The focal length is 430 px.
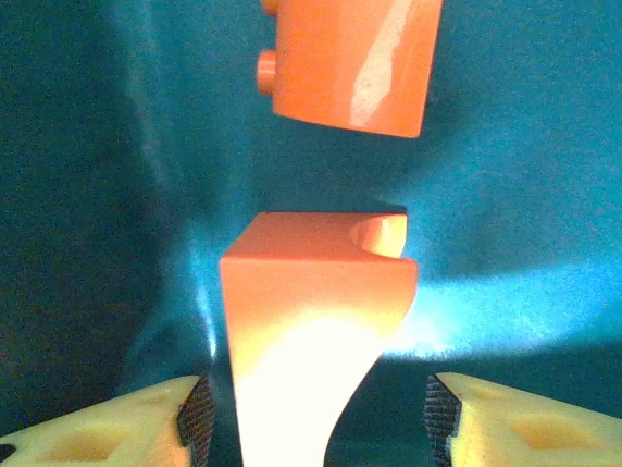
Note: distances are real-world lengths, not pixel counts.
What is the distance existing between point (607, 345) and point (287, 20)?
112 millimetres

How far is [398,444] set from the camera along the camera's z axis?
0.130 m

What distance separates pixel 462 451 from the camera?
74 millimetres

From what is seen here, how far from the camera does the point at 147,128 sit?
0.101 metres

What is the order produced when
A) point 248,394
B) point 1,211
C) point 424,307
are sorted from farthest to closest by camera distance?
point 424,307 → point 248,394 → point 1,211

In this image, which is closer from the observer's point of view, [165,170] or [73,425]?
[73,425]

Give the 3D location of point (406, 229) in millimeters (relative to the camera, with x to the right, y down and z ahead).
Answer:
(24, -1, 108)

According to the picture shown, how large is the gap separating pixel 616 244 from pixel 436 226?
0.139 feet

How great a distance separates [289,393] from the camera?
0.301 feet

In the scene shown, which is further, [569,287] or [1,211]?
[569,287]

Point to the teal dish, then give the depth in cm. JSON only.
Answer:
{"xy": [72, 136], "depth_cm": 8.1}

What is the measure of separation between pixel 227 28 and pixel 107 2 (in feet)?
0.084

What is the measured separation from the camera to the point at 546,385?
0.117 meters

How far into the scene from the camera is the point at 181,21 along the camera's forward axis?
0.099m

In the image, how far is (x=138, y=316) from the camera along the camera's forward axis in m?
0.097

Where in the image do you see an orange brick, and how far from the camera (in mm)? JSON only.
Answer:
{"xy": [311, 332], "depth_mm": 86}

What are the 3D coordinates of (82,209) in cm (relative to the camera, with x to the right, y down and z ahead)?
(-4.5, -0.5, 8.3)

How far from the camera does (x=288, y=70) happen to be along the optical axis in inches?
3.00

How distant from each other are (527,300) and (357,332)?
0.174 feet
